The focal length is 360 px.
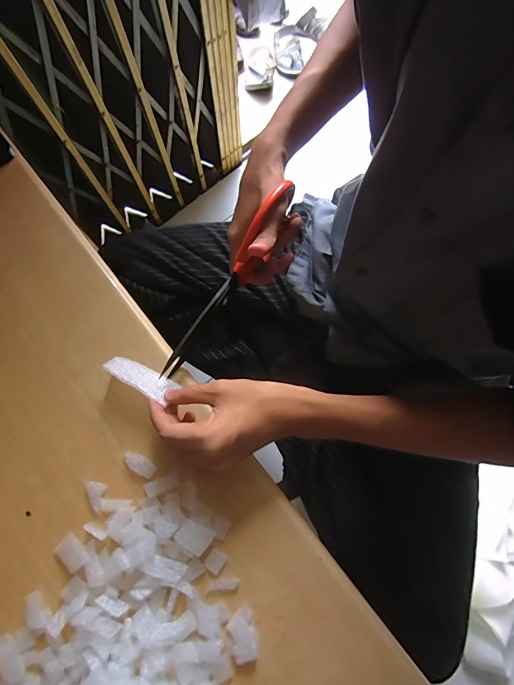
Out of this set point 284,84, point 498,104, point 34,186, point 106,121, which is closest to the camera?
point 498,104

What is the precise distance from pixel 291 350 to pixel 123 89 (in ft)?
2.429

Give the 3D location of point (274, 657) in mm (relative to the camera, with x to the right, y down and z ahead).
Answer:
(15, 271, 309)

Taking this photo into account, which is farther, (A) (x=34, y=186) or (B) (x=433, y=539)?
(B) (x=433, y=539)

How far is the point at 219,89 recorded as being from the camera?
3.199 ft

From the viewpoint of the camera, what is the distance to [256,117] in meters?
1.381

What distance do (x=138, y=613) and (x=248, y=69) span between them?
1709mm

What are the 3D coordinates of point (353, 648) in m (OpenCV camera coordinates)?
(0.084, 0.267, 0.313)

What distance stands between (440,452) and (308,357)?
0.220 m

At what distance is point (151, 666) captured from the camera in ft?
0.959

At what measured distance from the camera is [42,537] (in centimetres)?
33.2

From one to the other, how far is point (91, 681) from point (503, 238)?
447 mm

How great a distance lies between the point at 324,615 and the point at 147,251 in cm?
50.0

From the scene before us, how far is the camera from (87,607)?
302mm

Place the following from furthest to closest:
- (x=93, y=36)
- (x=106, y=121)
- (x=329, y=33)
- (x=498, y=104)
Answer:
(x=106, y=121) → (x=93, y=36) → (x=329, y=33) → (x=498, y=104)

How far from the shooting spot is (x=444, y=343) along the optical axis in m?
0.319

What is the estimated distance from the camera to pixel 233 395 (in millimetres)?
310

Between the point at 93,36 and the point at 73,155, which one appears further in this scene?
the point at 73,155

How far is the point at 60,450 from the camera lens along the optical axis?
1.135ft

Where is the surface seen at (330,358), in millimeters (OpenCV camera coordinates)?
(100, 22, 487)

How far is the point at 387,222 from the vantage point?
0.299 m

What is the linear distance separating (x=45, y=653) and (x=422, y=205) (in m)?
0.472

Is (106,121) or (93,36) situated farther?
(106,121)
